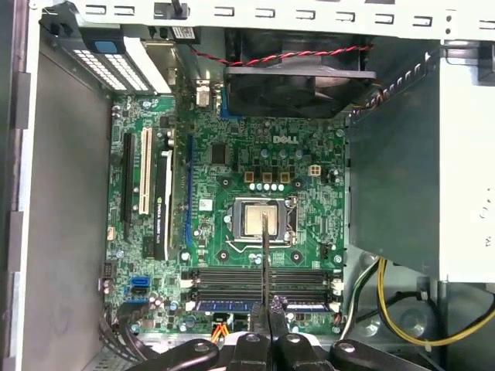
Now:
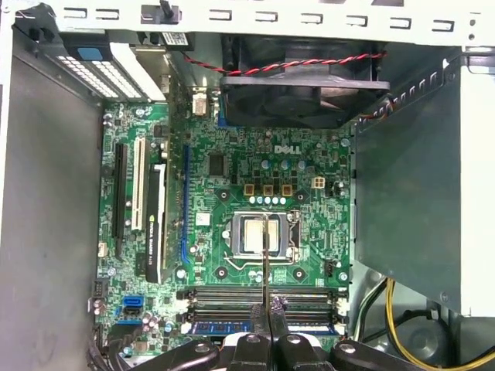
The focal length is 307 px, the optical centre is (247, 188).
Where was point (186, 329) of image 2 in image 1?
[190, 307]
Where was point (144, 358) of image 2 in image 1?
[150, 336]
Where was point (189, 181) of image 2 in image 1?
[193, 169]
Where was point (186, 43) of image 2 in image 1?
[193, 37]
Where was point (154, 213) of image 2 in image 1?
[161, 195]
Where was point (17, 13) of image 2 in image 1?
[43, 10]
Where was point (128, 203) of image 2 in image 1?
[135, 189]
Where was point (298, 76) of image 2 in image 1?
[294, 67]
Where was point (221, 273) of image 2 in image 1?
[223, 255]
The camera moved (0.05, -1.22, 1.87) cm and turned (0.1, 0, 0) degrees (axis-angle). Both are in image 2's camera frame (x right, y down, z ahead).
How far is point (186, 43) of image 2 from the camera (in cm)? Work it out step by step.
Match in image 1: (193, 37)
Lens distortion: small
Without the rotation = (193, 37) rotated by (-0.1, 0, 0) degrees = (193, 38)
Parallax in x = 193 − 186 = 7 px, too small to triangulate
Estimated depth ≈ 16.2 cm
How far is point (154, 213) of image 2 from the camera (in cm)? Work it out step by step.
Match in image 1: (161, 195)
Lens distortion: small
Without the rotation = (161, 195) rotated by (-0.1, 0, 0) degrees = (161, 196)
Parallax in y = 196 − 213 = -17 px
Pixels from centre = 196 − 188 = 8 px
Depth = (focal length × move down − pixels from centre × move ahead) / parallax = (307 × (-1.22) − 8 × 1.87) / (-17) = (-374.54 − 14.96) / (-17) = -389.5 / (-17) = 22.9 cm
